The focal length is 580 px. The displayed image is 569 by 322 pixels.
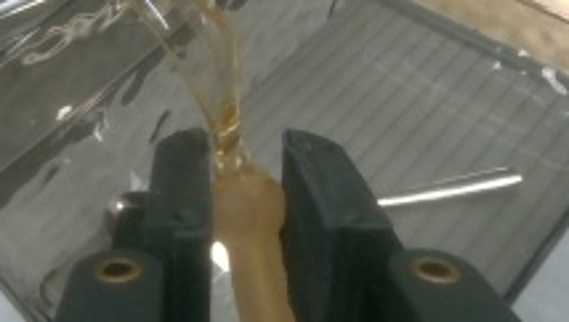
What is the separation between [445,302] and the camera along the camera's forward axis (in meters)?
0.07

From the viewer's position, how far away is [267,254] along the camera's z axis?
8.8 centimetres

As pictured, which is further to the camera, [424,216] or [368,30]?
[368,30]

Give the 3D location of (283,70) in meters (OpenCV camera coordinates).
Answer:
(-0.002, -0.049, 0.314)

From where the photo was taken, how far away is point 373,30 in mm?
329

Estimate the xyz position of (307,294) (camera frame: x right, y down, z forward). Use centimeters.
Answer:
(0.3, 1.8, 8.1)

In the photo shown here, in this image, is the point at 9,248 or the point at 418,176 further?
the point at 418,176

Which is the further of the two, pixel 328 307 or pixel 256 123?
pixel 256 123

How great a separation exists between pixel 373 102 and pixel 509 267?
0.323 ft

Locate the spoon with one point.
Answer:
(190,30)

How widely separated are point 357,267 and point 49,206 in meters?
0.18

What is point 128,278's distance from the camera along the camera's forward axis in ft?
0.22

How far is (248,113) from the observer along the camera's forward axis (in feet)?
0.98

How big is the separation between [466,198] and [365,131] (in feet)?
0.18

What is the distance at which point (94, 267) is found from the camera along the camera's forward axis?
2.66 inches

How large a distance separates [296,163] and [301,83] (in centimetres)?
22.3

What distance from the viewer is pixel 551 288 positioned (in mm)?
255

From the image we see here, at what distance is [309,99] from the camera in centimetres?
30.4
